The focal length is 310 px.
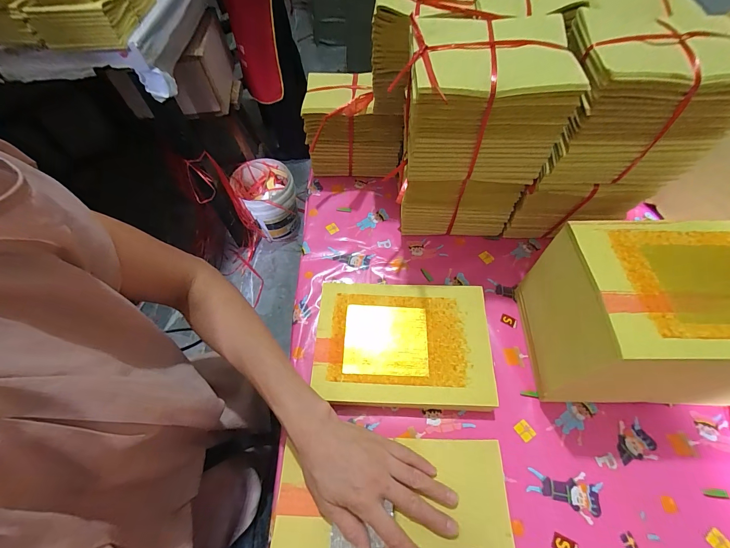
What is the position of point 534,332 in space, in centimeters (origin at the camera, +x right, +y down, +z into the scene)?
(23.1, 8.0, 42.6)

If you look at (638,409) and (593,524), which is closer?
(593,524)

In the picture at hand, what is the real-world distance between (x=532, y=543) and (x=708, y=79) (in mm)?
487

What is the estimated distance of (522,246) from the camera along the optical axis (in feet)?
1.695

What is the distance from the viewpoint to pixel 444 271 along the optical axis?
1.620 ft

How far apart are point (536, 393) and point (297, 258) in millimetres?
1177

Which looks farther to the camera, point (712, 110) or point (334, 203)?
point (334, 203)

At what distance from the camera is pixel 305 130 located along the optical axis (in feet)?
1.678

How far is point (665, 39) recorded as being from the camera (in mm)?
301

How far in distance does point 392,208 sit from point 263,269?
3.123ft

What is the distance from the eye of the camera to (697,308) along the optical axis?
0.289m

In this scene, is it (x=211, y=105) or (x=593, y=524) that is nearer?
(x=593, y=524)

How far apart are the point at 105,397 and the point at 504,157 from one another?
43.6 cm

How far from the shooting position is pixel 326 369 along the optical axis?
393mm

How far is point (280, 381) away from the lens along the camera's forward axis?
0.338 m

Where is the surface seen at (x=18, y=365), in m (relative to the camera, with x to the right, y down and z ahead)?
(-0.198, 0.052, 0.179)

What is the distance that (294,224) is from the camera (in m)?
1.400

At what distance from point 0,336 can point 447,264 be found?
0.469 metres

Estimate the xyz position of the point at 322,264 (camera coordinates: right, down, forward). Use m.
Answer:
(-0.068, -0.015, 0.502)

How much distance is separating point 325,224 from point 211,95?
0.903 m

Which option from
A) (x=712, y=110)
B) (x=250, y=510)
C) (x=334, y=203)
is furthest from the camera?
(x=334, y=203)

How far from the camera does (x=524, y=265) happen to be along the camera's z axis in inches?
19.68

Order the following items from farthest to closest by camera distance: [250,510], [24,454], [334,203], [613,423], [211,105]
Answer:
[211,105]
[334,203]
[250,510]
[613,423]
[24,454]
